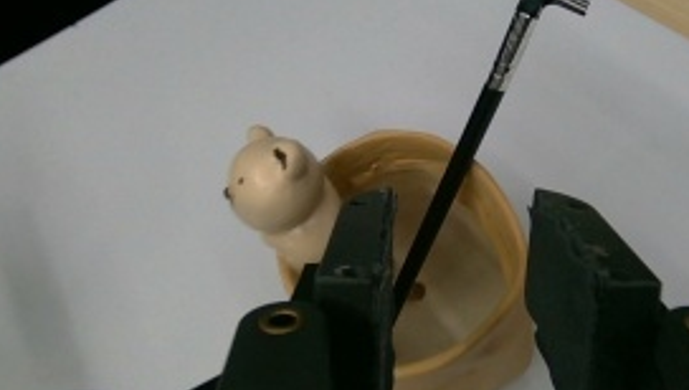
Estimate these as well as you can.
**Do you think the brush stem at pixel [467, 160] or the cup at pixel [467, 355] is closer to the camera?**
It looks like the cup is nearer.

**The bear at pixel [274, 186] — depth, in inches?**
Close to 5.7 in.

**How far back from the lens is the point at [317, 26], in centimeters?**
33.4 cm, roughly.

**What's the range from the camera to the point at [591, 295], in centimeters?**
It's roughly 7.1 cm from the lens.

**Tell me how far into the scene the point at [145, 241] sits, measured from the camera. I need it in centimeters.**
28.3 cm or so.

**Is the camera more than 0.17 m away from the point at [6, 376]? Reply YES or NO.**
YES

